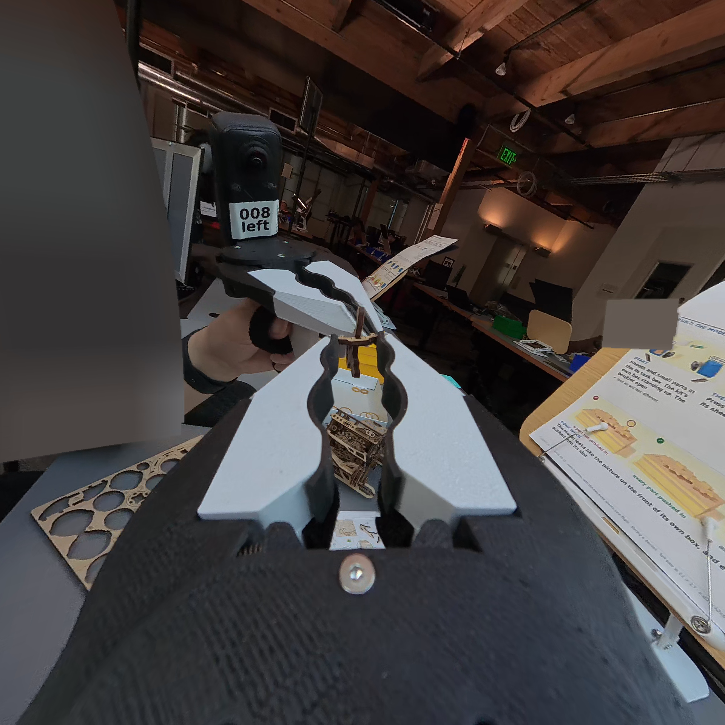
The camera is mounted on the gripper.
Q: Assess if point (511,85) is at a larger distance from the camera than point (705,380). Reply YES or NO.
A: YES.
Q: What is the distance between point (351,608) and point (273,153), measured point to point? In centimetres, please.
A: Around 25.2 centimetres, point to point.
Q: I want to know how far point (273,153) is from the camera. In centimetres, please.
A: About 21.1 centimetres from the camera.
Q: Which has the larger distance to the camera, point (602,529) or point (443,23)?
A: Point (443,23).
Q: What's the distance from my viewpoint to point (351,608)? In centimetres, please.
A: Somewhere near 4.6 centimetres.
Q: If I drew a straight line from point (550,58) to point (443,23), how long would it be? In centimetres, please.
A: I get 128.9 centimetres.
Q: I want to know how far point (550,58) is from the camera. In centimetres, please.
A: Somewhere near 344.7 centimetres.
